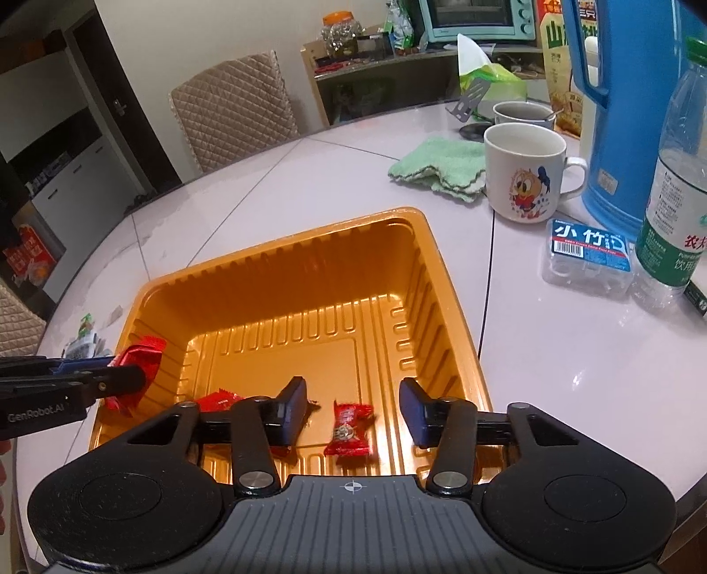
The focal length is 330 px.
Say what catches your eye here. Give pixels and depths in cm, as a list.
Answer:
- small red wrapped candy (350, 429): 20.2 cm

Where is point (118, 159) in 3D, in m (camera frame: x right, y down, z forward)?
(-2.256, -1.408, 2.360)

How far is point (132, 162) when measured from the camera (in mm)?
2505

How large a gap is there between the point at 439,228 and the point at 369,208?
0.311ft

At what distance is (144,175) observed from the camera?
8.824ft

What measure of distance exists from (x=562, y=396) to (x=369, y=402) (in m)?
0.140

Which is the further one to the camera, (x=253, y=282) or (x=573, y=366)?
(x=253, y=282)

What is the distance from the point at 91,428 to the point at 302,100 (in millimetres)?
1404

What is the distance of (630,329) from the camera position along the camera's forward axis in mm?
202

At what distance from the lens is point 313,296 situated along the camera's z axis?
0.942ft

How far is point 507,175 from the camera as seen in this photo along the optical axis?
26.5cm

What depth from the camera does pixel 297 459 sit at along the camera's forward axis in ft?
0.694

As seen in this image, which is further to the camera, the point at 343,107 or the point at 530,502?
the point at 343,107

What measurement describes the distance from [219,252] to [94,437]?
0.924 ft

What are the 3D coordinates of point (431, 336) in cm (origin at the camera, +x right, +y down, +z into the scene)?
(4.9, 1.9, 20.1)

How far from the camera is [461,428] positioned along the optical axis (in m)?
0.078

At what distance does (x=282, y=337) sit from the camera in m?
0.284

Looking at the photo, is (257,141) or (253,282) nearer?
(253,282)
